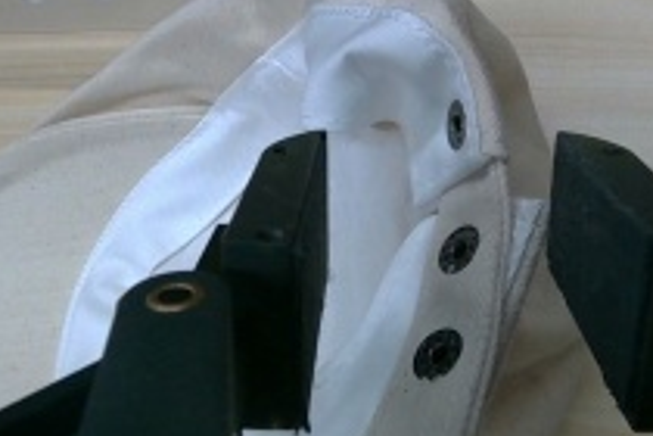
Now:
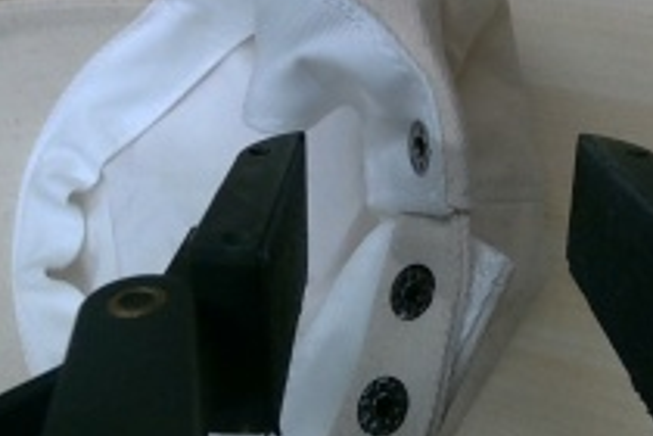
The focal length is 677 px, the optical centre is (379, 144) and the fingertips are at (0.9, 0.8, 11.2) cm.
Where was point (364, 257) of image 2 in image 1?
[407, 252]
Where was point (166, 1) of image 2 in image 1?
[219, 112]
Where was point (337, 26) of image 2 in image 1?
[377, 25]
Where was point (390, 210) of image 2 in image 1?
[433, 199]
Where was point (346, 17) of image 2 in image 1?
[385, 17]
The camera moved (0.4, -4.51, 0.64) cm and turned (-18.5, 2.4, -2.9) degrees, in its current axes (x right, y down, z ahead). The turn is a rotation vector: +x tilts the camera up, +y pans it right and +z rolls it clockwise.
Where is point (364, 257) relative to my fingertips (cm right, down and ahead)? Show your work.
In image 1: (407, 252)
Lens distortion: small
Corrected for the turn = (407, 252) rotated by (18.5, -2.4, 2.9) degrees = (378, 32)
Shift in y = 32 − 257 = -225 px
Pixels from centre = 32 − 144 = -112 px
Depth = (focal length × move down − pixels from centre × move ahead) / shift = (677 × (-4.51) − (-112) × 0.64) / (-225) = (-3053.27 − (-71.68)) / (-225) = -2981.59 / (-225) = 13.3 cm
Right of the camera = (x − centre x) × depth / focal length = (364 − 379) × 13.3 / 677 = -0.3 cm
Down from the camera = (y − centre y) × depth / focal length = (257 − 144) × 13.3 / 677 = 2.2 cm
From the fingertips = (right, down, depth) − fingertips = (-0.3, 2.2, 13.3) − (0.9, 0.8, 11.2) = (-1.2, 1.4, 2.1) cm
Is that point where the fingertips would close? no
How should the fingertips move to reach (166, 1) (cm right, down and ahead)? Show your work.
In image 1: (219, 112)
Lens distortion: small
Corrected for the turn = (219, 112) rotated by (18.5, -2.4, 2.9) degrees = (183, -130)
Shift in y = -130 − 1 = -131 px
Pixels from centre = -130 − 144 = -274 px
Depth = (focal length × move down − pixels from centre × move ahead) / shift = (677 × (-4.51) − (-274) × 0.64) / (-131) = (-3053.27 − (-175.36)) / (-131) = -2877.91 / (-131) = 22.0 cm
Right of the camera = (x − centre x) × depth / focal length = (166 − 379) × 22.0 / 677 = -6.9 cm
Down from the camera = (y − centre y) × depth / focal length = (1 − 144) × 22.0 / 677 = -4.6 cm
From the fingertips = (right, down, depth) − fingertips = (-6.9, -4.6, 22.0) − (0.9, 0.8, 11.2) = (-7.8, -5.4, 10.8) cm
Is that point where the fingertips would close? no
